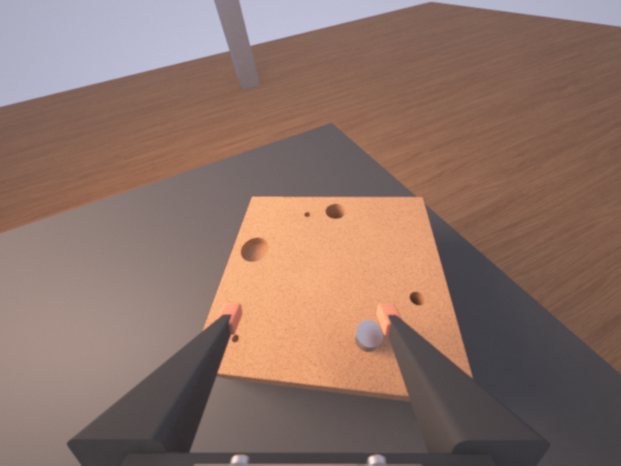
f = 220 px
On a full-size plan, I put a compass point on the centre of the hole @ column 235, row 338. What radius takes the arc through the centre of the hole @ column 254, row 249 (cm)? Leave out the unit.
8
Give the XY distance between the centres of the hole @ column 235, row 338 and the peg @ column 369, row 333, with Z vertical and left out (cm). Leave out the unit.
9
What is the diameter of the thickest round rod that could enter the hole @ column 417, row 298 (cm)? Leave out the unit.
1
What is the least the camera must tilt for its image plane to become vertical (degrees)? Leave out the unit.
52
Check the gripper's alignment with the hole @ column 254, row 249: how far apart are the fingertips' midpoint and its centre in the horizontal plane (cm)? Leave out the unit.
9
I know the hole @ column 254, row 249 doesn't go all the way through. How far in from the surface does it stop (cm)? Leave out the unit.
1
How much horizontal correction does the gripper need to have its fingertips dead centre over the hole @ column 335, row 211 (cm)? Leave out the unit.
12
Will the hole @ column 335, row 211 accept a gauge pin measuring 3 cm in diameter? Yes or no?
No
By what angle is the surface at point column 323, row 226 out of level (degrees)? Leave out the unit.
0
